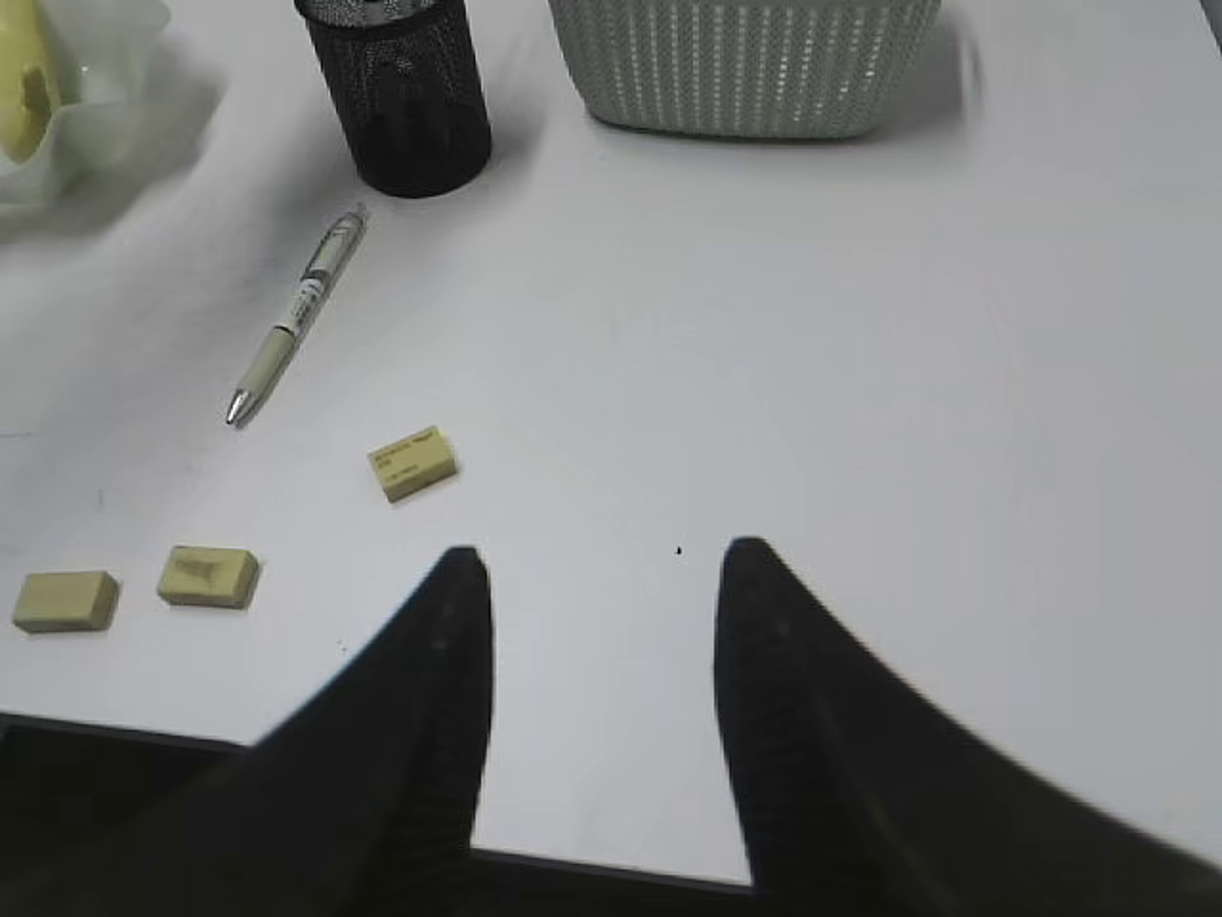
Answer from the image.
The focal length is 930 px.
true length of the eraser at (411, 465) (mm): 33
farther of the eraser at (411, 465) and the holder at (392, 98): holder
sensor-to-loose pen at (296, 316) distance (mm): 439
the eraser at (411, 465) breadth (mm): 23
